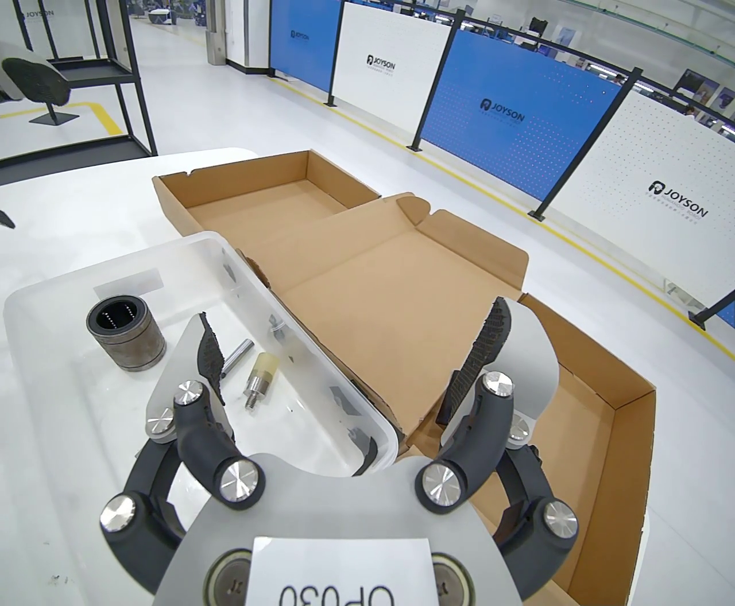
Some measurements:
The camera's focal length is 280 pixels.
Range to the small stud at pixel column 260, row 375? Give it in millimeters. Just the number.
299
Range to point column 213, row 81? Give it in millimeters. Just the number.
3114
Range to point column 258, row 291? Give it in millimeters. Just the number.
278
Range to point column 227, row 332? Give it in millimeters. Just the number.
342
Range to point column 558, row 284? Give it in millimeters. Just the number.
1679
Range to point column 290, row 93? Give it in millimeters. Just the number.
3243
